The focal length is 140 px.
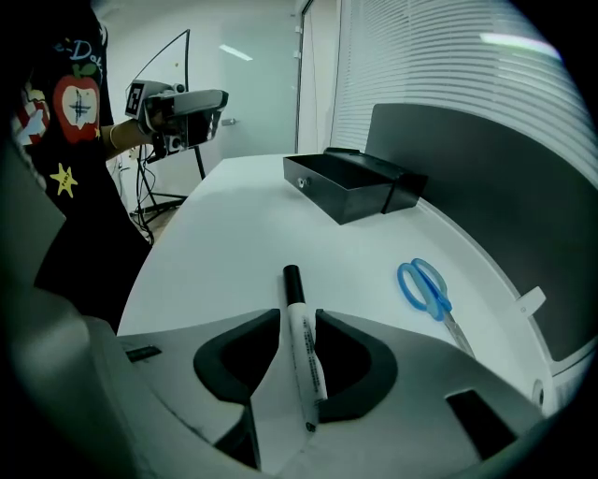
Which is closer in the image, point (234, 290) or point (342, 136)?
point (234, 290)

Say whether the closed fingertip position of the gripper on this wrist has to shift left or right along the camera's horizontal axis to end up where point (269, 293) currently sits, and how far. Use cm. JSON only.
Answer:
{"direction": "left", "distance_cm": 2.2}

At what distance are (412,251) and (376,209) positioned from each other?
9.7 centimetres

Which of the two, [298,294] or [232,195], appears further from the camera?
[232,195]

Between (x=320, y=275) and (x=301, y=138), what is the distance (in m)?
1.729

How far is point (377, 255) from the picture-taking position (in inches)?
6.60

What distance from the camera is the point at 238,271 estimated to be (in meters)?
0.142

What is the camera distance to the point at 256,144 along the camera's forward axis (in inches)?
55.86

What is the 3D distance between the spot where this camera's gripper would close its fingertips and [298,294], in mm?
14

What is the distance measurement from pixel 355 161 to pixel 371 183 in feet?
0.248

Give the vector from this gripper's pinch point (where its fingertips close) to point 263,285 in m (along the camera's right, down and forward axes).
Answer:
(-0.028, -0.007, 0.026)

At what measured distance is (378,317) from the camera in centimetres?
11.0

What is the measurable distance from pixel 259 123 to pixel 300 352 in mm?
1855

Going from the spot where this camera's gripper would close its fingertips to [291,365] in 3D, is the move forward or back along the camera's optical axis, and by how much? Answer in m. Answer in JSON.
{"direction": "back", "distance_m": 0.024}

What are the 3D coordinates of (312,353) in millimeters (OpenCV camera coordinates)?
(10, 87, 91)

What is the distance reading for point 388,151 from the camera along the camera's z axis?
366mm

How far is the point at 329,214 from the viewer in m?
0.229

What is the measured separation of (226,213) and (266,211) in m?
0.071

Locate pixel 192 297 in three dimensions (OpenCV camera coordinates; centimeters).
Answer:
(-10.7, 5.8, 11.4)

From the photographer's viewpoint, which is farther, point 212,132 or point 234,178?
point 234,178

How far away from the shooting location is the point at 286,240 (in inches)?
7.14

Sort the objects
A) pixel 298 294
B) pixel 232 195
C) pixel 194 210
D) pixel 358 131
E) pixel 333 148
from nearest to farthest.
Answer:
pixel 298 294, pixel 194 210, pixel 232 195, pixel 333 148, pixel 358 131

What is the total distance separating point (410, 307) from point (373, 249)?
3.34 inches

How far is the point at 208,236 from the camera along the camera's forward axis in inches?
7.13

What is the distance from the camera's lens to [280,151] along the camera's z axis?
149.4cm

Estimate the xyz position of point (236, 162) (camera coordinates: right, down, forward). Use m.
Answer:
(-0.269, -0.327, 0.529)

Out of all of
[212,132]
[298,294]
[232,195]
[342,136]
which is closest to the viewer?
[298,294]
